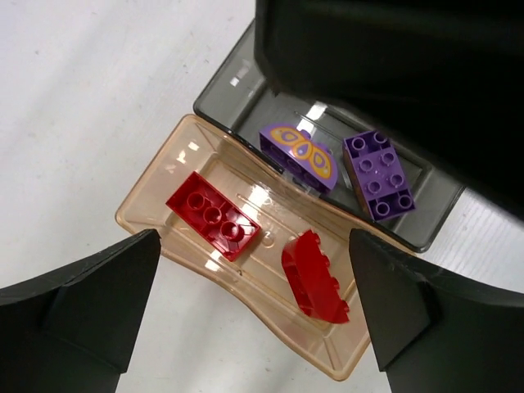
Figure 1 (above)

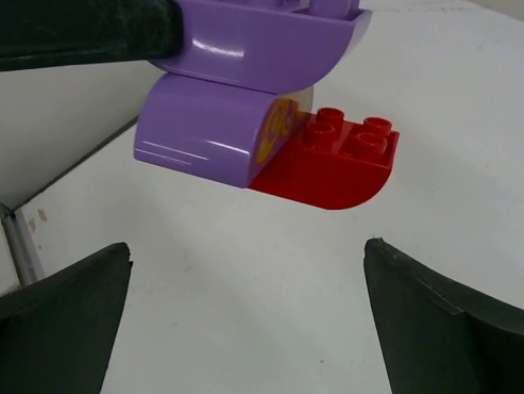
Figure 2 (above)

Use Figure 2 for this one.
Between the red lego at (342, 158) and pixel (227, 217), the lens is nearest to the red lego at (342, 158).
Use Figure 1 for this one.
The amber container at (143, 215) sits 8 inches from the camera.
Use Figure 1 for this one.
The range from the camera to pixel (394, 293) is 4 inches.
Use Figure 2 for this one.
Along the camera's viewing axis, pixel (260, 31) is 4 inches out.
